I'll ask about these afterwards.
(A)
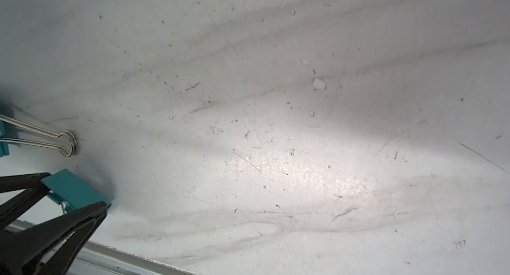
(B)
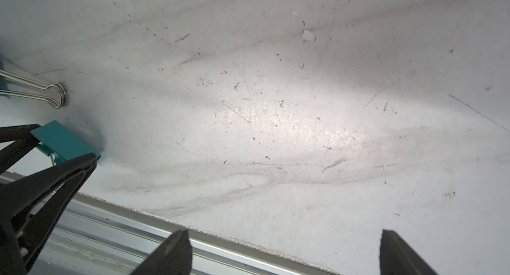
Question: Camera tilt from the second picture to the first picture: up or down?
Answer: Up.

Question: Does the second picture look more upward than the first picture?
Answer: No.

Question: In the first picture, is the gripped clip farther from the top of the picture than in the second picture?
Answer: Yes.

